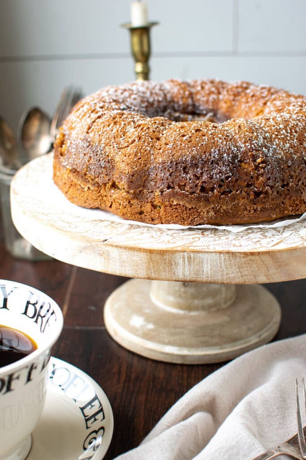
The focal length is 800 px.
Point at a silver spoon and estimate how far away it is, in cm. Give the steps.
Position in the image: (35, 133)
Opposite edges: (34, 107), (35, 157)
Apparent size = sqrt((35 - 34)^2 + (157 - 107)^2) = 50 px
Actual size ≈ 6.5 cm
Depth = focal length * actual size / apparent size = 800 * 6.5 / 50 = 104.0 cm
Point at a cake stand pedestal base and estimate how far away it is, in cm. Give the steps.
Position in the image: (191, 319)
Opposite edges: (104, 318), (279, 320)
Apparent size = sqrt((279 - 104)^2 + (320 - 318)^2) = 175 px
Actual size ≈ 17.5 cm
Depth = focal length * actual size / apparent size = 800 * 17.5 / 175 = 80.0 cm
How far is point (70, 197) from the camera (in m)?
0.738
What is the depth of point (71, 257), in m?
0.666
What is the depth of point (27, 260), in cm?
96.5
